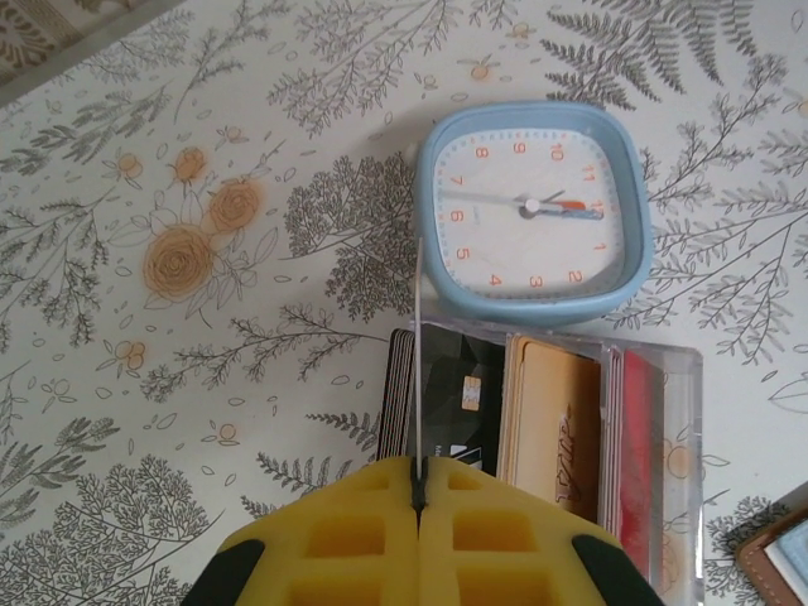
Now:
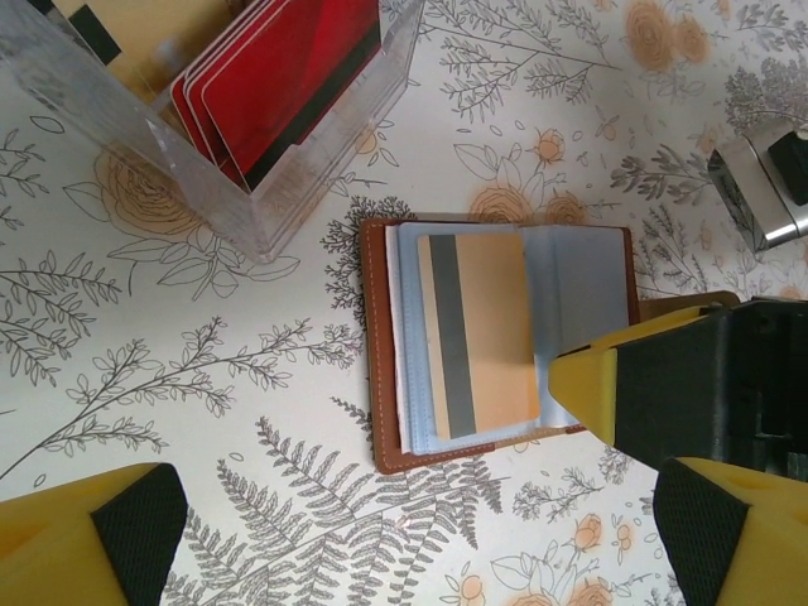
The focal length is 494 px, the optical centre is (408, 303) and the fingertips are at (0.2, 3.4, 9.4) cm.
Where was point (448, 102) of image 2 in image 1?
[734, 359]
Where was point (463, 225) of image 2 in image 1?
out of view
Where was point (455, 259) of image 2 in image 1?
out of view
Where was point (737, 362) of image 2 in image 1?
out of view
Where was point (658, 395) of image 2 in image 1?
out of view
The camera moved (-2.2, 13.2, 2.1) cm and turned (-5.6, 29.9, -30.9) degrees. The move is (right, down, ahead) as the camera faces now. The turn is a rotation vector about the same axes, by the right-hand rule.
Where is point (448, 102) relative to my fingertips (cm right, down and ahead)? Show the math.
In image 1: (734, 359)
Lens distortion: small
With the camera's turn undone = (734, 359) rotated by (5.6, -29.9, 30.9) degrees = (398, 378)
Disparity in y = 378 − 102 = 276 px
Pixels from centre = 378 − 303 = 75 px
Depth = (focal length × move down − pixels from centre × move ahead) ÷ disparity = (494 × 13.2 − 75 × 2.1) ÷ 276 = (6520.8 − 157.5) ÷ 276 = 6363.3 ÷ 276 = 23.1 cm
Right of the camera = (x − centre x) × depth ÷ focal length = (448 − 408) × 23.1 ÷ 494 = 1.9 cm
Down from the camera = (y − centre y) × depth ÷ focal length = (102 − 303) × 23.1 ÷ 494 = -9.4 cm
Offset = (right, down, depth) − fingertips = (1.9, -9.4, 23.1) − (0.2, 3.4, 9.4) = (1.7, -12.8, 13.7) cm
Is that point where the fingertips would close? no
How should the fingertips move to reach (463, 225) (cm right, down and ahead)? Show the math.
In image 1: out of view, so can't triangulate
Estimated depth ≈ 21.4 cm
Right of the camera = (x − centre x) × depth ÷ focal length = (463 − 408) × 21.4 ÷ 494 = 2.4 cm
Down from the camera = (y − centre y) × depth ÷ focal length = (225 − 303) × 21.4 ÷ 494 = -3.4 cm
Offset = (right, down, depth) − fingertips = (2.4, -3.4, 21.4) − (0.2, 3.4, 9.4) = (2.2, -6.8, 12.0) cm
Is that point where the fingertips would close? no
